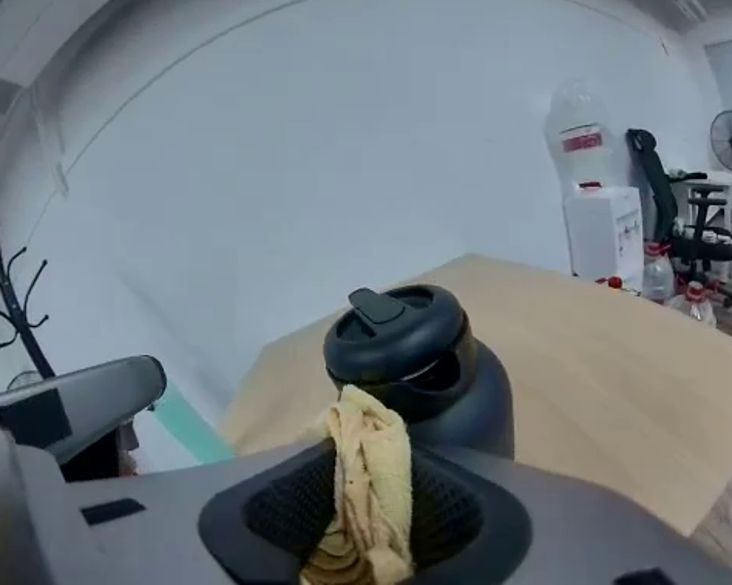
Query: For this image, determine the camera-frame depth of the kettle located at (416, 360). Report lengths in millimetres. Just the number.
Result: 114
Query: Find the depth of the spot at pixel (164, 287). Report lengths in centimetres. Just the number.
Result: 94
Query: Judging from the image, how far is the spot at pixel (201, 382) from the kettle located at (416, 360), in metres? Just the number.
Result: 1.40
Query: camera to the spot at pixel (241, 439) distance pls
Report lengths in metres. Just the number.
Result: 0.43
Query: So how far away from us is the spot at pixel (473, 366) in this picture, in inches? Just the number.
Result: 5
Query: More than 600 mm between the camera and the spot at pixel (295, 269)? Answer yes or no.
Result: Yes
